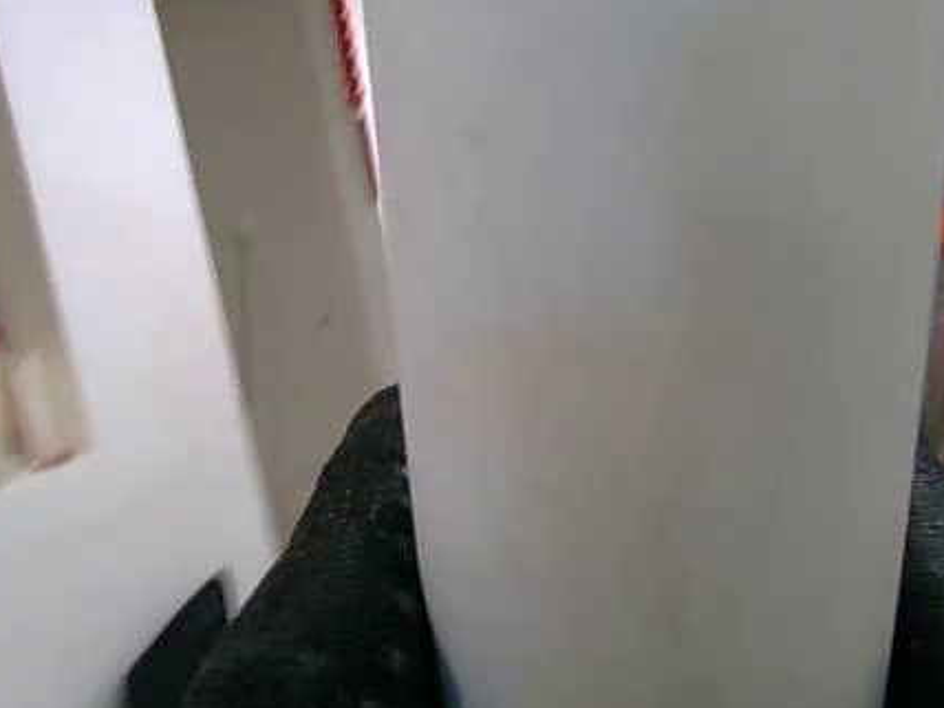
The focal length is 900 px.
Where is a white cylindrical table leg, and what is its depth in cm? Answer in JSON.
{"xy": [660, 342], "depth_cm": 5.3}
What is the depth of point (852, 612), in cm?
5.7
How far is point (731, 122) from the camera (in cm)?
5.2
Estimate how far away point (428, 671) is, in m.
0.062
